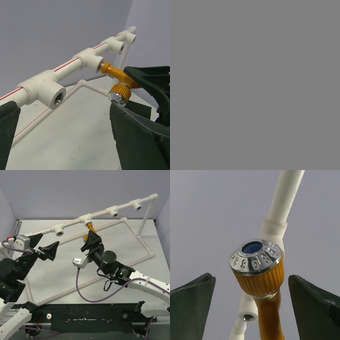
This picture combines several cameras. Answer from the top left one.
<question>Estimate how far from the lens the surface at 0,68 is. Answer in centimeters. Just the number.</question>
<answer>60.9</answer>
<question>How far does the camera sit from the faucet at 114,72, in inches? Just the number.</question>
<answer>12.7</answer>
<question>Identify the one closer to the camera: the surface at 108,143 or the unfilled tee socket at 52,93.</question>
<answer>unfilled tee socket at 52,93</answer>
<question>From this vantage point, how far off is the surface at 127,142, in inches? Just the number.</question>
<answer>4.2</answer>
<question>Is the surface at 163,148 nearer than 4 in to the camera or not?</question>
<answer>Yes</answer>
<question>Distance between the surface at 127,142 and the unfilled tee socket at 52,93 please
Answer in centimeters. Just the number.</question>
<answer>13.1</answer>
